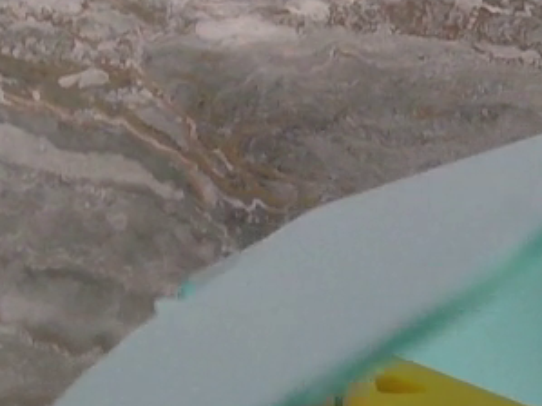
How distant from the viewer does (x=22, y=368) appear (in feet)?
0.64

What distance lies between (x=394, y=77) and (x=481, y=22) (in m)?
0.06

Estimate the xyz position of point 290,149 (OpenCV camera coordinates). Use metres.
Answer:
(0.007, -0.019, 0.243)

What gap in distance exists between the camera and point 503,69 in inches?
10.92

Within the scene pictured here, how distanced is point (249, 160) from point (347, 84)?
0.05 metres

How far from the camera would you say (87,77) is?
0.25 meters

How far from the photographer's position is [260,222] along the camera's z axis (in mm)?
226

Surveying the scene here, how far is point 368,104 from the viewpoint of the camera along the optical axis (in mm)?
258

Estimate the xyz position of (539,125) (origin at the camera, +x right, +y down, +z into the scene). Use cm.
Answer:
(10.2, -2.9, 26.4)

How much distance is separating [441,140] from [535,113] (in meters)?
0.04

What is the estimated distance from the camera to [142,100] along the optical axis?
0.25m

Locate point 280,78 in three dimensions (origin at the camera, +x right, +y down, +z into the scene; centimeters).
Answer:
(0.3, -4.6, 25.9)

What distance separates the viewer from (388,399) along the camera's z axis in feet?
0.25

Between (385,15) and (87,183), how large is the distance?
14.0cm

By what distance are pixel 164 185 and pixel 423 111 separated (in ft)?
0.33

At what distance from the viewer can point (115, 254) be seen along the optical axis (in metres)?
0.21

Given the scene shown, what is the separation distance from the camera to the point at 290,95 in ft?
0.84

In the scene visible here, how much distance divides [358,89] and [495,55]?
0.07 metres
